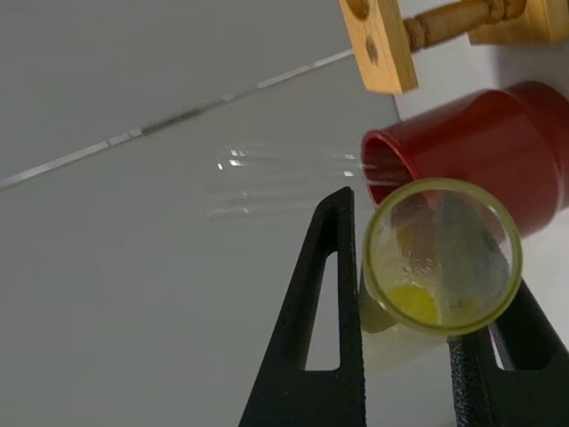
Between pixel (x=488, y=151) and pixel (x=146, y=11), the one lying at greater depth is pixel (x=146, y=11).
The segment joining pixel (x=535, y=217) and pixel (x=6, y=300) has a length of 36.9 cm.
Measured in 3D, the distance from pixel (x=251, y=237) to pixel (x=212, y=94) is 11.9 cm.
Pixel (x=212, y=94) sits 40.7 cm from the camera.
